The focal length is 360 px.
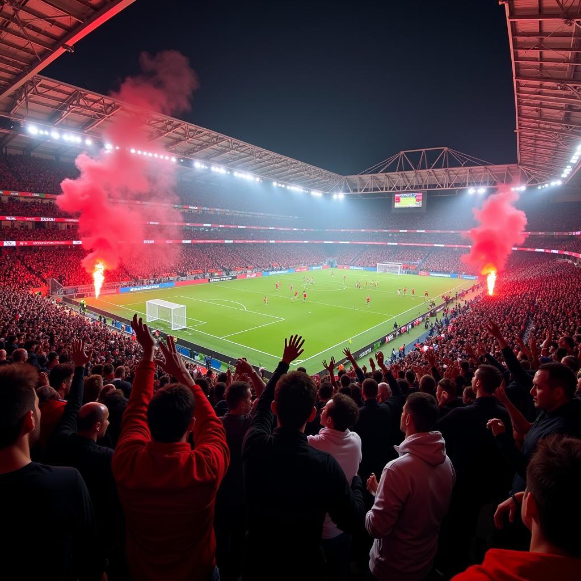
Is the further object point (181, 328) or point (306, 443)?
point (181, 328)

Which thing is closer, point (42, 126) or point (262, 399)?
point (262, 399)

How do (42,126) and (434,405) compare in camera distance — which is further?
(42,126)

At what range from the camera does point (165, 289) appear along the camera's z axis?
150ft

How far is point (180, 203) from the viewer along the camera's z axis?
61.3 m

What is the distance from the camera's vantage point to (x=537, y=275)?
4044 centimetres

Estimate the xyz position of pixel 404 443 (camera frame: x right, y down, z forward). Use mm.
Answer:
(929, 1247, 2893)

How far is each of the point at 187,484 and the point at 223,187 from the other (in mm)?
77778

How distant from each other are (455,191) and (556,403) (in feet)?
271

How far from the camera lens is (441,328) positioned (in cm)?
2720

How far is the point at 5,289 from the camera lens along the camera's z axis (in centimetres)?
2836

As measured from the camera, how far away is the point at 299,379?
2.61 m

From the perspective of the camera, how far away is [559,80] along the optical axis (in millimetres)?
18203

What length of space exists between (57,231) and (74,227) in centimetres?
345

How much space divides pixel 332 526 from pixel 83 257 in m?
49.1

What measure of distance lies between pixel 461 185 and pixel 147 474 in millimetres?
78334

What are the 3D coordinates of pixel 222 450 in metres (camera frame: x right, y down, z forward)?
(-0.46, 1.09, 2.41)

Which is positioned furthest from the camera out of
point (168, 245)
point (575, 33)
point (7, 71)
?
point (168, 245)

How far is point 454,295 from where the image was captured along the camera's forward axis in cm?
4438

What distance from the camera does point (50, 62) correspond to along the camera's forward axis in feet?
69.7

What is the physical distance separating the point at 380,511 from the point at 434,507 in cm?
45

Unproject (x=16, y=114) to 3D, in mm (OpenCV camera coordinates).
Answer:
(-24077, -15412, 31234)

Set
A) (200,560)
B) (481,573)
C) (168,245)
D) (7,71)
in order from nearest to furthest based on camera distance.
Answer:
(481,573), (200,560), (7,71), (168,245)
